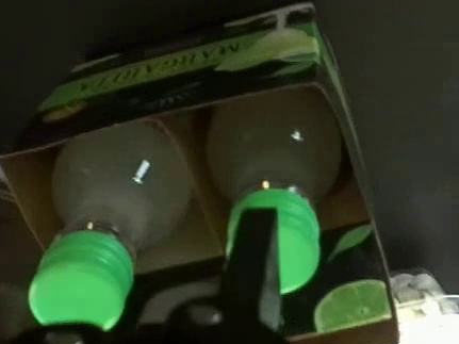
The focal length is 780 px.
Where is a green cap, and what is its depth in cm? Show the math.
Location: (82, 281)
Opposite edges: (35, 274), (131, 282)
Span in the image = √((131 - 35)² + (282 - 274)²) = 96 px
True span ≈ 2.5 cm
Depth = focal length × true span / span in the image = 780 × 2.5 / 96 = 20.3 cm
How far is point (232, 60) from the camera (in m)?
0.285
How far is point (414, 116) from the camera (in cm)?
37.4
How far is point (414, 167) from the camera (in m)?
0.384
